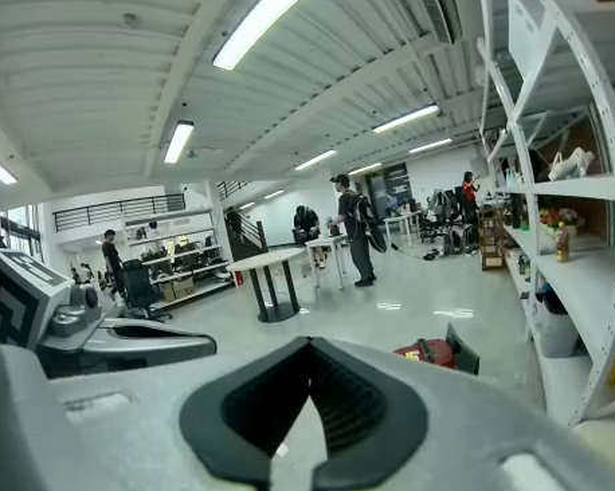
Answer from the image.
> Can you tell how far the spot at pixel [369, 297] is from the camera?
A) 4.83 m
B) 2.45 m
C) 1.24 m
B
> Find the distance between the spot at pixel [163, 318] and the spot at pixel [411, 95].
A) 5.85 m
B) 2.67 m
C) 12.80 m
A
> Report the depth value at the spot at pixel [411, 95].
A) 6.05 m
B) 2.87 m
B
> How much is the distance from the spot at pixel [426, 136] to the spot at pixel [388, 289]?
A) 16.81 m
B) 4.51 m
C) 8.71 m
B
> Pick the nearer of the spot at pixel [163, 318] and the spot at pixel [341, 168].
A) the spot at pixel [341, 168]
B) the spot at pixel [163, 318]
B
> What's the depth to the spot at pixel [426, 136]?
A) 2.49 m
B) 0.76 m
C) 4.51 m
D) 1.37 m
C
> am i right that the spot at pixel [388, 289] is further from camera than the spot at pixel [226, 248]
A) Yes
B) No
B
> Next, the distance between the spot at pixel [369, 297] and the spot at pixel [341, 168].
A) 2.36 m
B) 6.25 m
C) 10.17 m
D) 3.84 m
D
